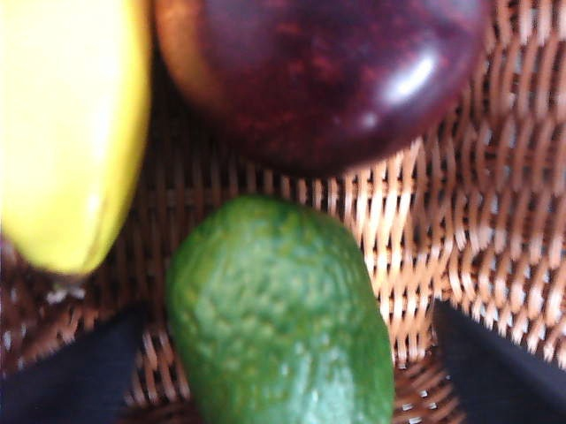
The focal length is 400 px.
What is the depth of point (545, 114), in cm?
11.7
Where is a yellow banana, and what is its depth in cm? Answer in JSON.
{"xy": [71, 132], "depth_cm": 8.5}
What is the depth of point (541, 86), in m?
0.116
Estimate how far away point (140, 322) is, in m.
0.121
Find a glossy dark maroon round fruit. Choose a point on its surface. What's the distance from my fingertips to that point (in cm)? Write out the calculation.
Where the fingertips would meet: pixel (292, 308), depth ≈ 12.3 cm
Glossy dark maroon round fruit: pixel (328, 79), depth ≈ 7.5 cm
Forward = object depth − fingertip depth = 7.5 − 12.3 = -4.8 cm
Right of the fingertips ≈ 0.6 cm
Down from the fingertips ≈ -5.4 cm
Distance = √(forward² + right² + down²) = √((-4.8)² + 0.6² + (-5.4)²) = 7.2 cm
